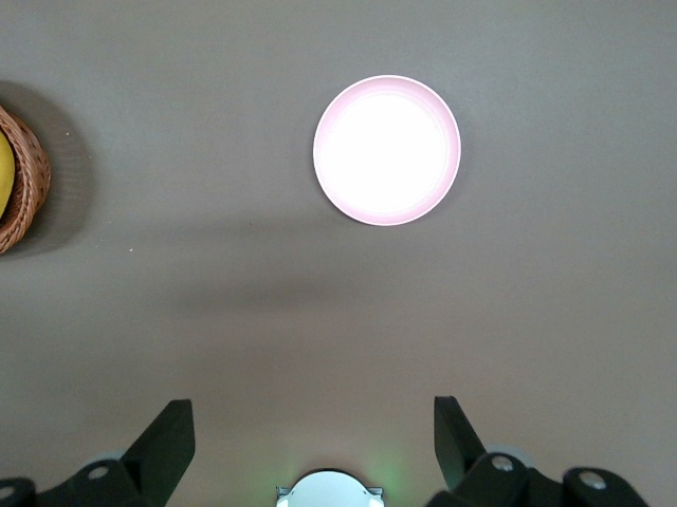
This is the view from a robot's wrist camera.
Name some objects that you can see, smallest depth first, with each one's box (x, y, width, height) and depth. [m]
- brown wicker basket: [0, 107, 51, 146]; 0.532 m
- yellow fruit: [0, 131, 15, 86]; 0.555 m
- pink plate: [313, 75, 148, 151]; 0.557 m

